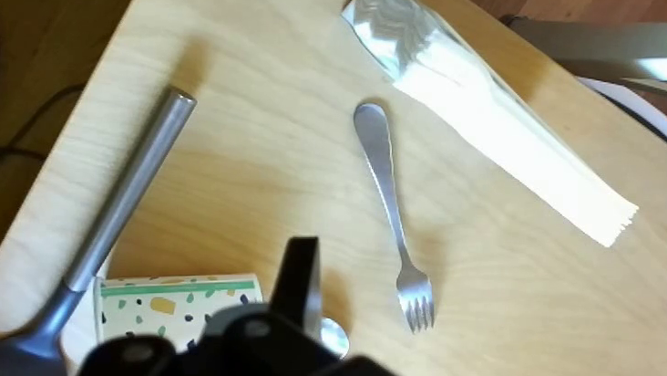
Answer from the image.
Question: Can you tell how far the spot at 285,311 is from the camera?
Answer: ~0.127 metres.

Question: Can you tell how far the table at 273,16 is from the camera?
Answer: ~0.455 metres.

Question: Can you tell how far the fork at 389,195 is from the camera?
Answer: ~0.513 metres.

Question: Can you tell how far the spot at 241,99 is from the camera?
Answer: ~0.475 metres.

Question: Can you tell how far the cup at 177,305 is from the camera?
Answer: ~0.462 metres.

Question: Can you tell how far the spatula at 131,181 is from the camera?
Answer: ~0.466 metres.

